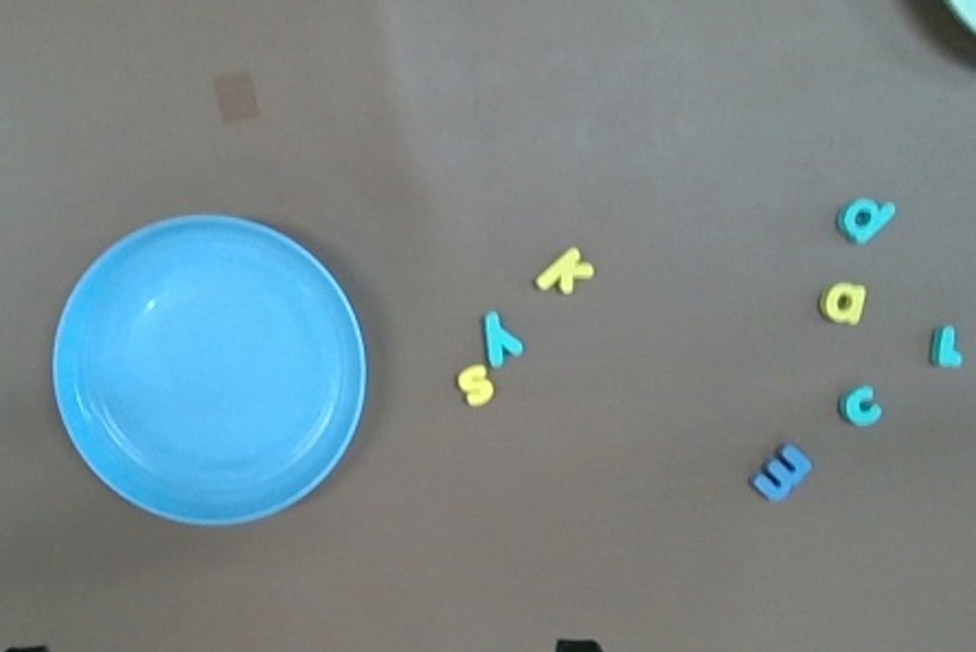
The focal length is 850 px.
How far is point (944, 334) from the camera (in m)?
0.563
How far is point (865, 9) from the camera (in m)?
0.538
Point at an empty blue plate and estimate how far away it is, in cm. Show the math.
Location: (209, 369)
Edges: (53, 371), (367, 371)
Size in pixels = 367 - 53 = 314 px
True size: about 19.9 cm
Depth = focal length * true size / size in pixels = 850 * 19.9 / 314 = 53.9 cm
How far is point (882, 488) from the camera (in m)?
0.583
